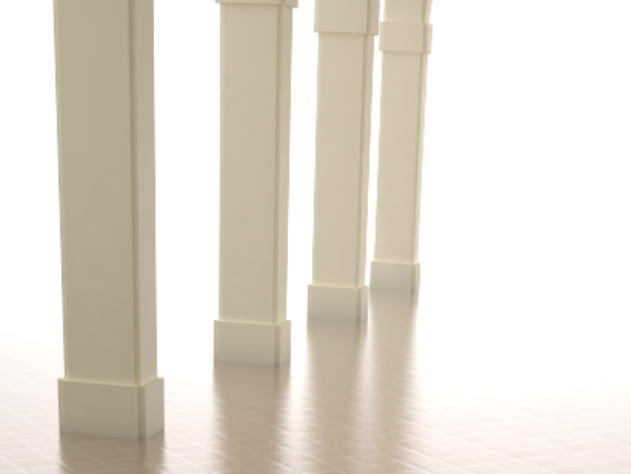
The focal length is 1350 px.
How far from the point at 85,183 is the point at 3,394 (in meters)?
2.66

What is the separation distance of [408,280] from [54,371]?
30.2ft

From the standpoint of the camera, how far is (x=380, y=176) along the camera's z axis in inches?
864

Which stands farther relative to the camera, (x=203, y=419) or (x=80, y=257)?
(x=203, y=419)

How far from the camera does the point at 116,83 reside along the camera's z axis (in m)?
10.7

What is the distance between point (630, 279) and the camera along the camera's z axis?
82.4 ft

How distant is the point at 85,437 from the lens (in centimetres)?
1080

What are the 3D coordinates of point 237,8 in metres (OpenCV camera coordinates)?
(-0.76, -2.19, 14.39)

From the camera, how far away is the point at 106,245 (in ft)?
35.4

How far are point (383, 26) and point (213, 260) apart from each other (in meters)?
5.96

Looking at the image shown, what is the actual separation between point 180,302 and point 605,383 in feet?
24.0

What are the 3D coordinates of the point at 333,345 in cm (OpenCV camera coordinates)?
(20, 125, 1601)

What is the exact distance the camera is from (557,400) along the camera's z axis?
42.7ft

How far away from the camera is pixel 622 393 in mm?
13558

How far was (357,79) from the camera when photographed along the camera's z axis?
18045mm

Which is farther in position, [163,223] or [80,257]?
[163,223]

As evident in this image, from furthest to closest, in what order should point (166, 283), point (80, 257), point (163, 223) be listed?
point (163, 223), point (166, 283), point (80, 257)

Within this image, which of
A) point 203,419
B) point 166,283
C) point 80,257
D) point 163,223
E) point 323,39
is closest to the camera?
point 80,257

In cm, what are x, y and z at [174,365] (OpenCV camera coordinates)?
(-148, 133, 1428)

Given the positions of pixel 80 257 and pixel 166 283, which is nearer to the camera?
pixel 80 257

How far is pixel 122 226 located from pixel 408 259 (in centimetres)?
1155

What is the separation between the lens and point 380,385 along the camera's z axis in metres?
13.5

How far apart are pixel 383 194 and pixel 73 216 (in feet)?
37.7
